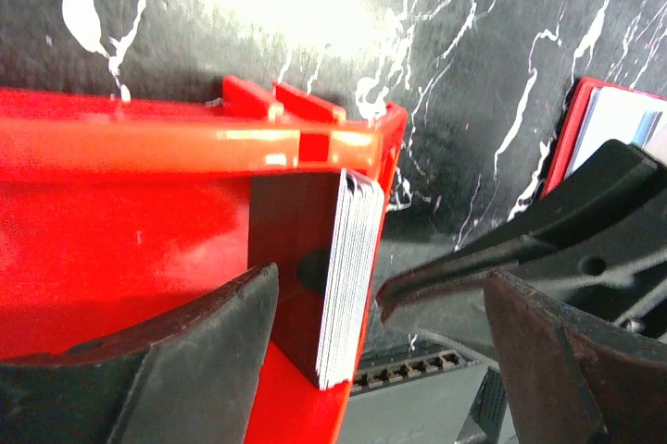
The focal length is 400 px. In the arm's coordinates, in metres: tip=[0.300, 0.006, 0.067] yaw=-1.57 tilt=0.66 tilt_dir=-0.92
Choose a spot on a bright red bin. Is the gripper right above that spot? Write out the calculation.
Bright red bin: at (120, 231)
Spot straight below the gripper: (325, 221)
Offset right in the picture: about -0.078 m
Offset up in the picture: about 0.016 m, after correcting for the viewing angle (in raw pixels, the point is below the landing spot)
Picture right, in the arm's axes = (cos(yaw), sin(yaw)) = (cos(-1.57), sin(-1.57)) = (0.001, -1.000)
Picture up, in the arm's axes = (-sin(yaw), cos(yaw)) = (1.000, 0.001)
Move = offset right * picture right + offset up * picture up = -0.078 * (0.001, -1.000) + 0.016 * (1.000, 0.001) = (0.016, 0.078) m
Goal = tip + move = (0.300, 0.006) + (0.016, 0.078) = (0.316, 0.084) m
Distance to move = sqrt(0.016^2 + 0.078^2) = 0.080 m
Lined up (within 0.02 m)? 0.080 >= 0.02, so no
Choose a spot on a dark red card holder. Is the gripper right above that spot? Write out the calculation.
Dark red card holder: at (576, 120)
Spot straight below the gripper: (325, 221)
Offset right in the picture: about 0.170 m
Offset up in the picture: about 0.026 m
Picture right, in the arm's axes = (cos(yaw), sin(yaw)) = (cos(-1.57), sin(-1.57)) = (0.001, -1.000)
Picture up, in the arm's axes = (-sin(yaw), cos(yaw)) = (1.000, 0.001)
Move = offset right * picture right + offset up * picture up = 0.170 * (0.001, -1.000) + 0.026 * (1.000, 0.001) = (0.026, -0.170) m
Goal = tip + move = (0.300, 0.006) + (0.026, -0.170) = (0.326, -0.164) m
Distance to move = sqrt(0.026^2 + (-0.170)^2) = 0.172 m
Lined up (within 0.02 m)? 0.172 >= 0.02, so no
